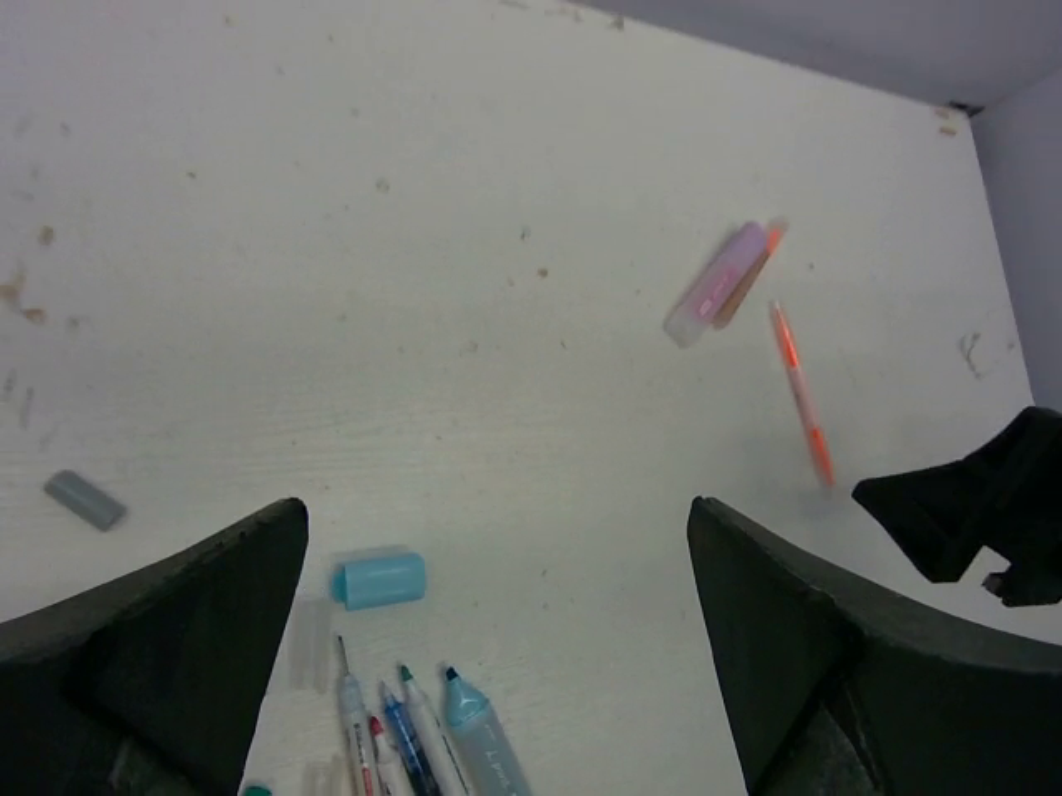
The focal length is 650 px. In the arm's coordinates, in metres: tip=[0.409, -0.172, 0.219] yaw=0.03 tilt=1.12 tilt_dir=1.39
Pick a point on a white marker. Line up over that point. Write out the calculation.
White marker: at (428, 730)
Where the gripper would land: (358, 535)
Error right in the picture ≈ 0.038 m
Error up in the picture ≈ -0.094 m
Picture right, in the arm's axes = (cos(yaw), sin(yaw)) = (cos(0.03), sin(0.03)) = (1.000, 0.030)
Picture up, in the arm's axes = (-sin(yaw), cos(yaw)) = (-0.030, 1.000)
Move = error right × picture right + error up × picture up = 0.038 × (1.000, 0.030) + (-0.094) × (-0.030, 1.000) = (0.041, -0.093) m
Goal = tip + move = (0.409, -0.172) + (0.041, -0.093) = (0.450, -0.265) m
Distance to move = √(0.041² + (-0.093)²) = 0.102 m
Already lined up (within 0.02 m)? 0.102 ≥ 0.02, so no
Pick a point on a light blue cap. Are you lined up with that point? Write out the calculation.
Light blue cap: at (389, 579)
Where the gripper would land: (358, 535)
Error right in the picture ≈ 0.013 m
Error up in the picture ≈ -0.021 m
Picture right, in the arm's axes = (cos(yaw), sin(yaw)) = (cos(0.03), sin(0.03)) = (1.000, 0.030)
Picture up, in the arm's axes = (-sin(yaw), cos(yaw)) = (-0.030, 1.000)
Move = error right × picture right + error up × picture up = 0.013 × (1.000, 0.030) + (-0.021) × (-0.030, 1.000) = (0.014, -0.021) m
Goal = tip + move = (0.409, -0.172) + (0.014, -0.021) = (0.423, -0.193) m
Distance to move = √(0.014² + (-0.021)²) = 0.025 m
Lined up (within 0.02 m)? 0.025 ≥ 0.02, so no
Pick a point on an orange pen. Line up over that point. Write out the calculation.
Orange pen: at (817, 440)
Where the gripper would land: (358, 535)
Error right in the picture ≈ 0.330 m
Error up in the picture ≈ 0.074 m
Picture right, in the arm's axes = (cos(yaw), sin(yaw)) = (cos(0.03), sin(0.03)) = (1.000, 0.030)
Picture up, in the arm's axes = (-sin(yaw), cos(yaw)) = (-0.030, 1.000)
Move = error right × picture right + error up × picture up = 0.330 × (1.000, 0.030) + 0.074 × (-0.030, 1.000) = (0.328, 0.084) m
Goal = tip + move = (0.409, -0.172) + (0.328, 0.084) = (0.737, -0.088) m
Distance to move = √(0.328² + 0.084²) = 0.339 m
Already lined up (within 0.02 m)? 0.339 ≥ 0.02, so no
